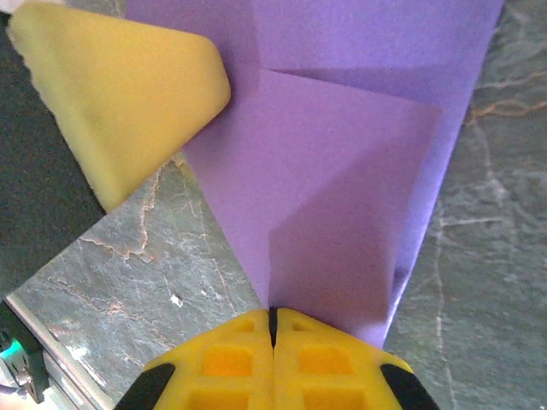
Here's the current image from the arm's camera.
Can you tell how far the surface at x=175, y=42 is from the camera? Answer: About 66 millimeters.
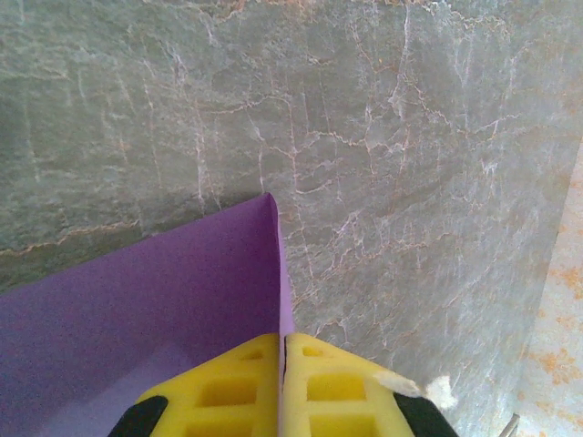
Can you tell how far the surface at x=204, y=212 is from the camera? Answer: About 100 millimeters.
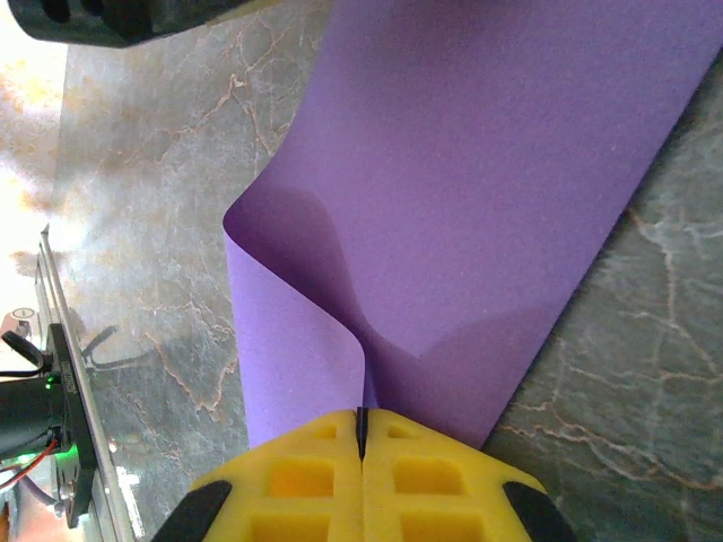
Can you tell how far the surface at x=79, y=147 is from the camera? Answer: About 402 millimeters.
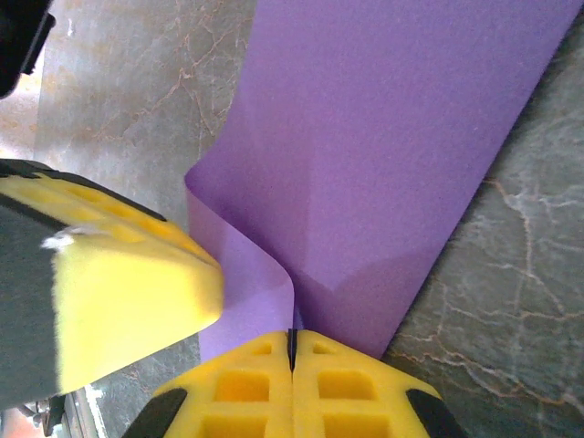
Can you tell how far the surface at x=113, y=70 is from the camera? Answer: About 243 millimeters.
